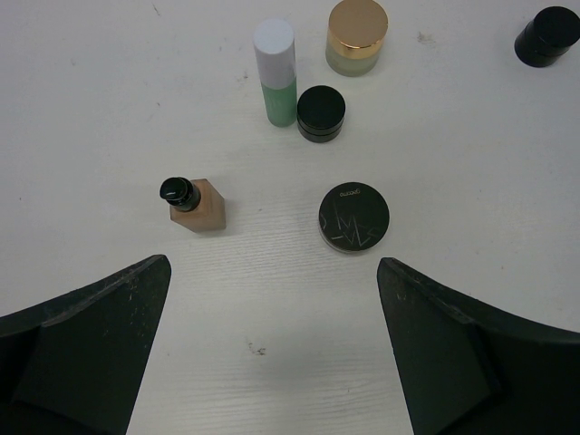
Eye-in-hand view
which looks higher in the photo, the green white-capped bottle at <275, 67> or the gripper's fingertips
the green white-capped bottle at <275, 67>
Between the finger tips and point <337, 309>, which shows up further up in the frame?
the finger tips
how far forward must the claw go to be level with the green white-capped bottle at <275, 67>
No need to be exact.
roughly 17cm
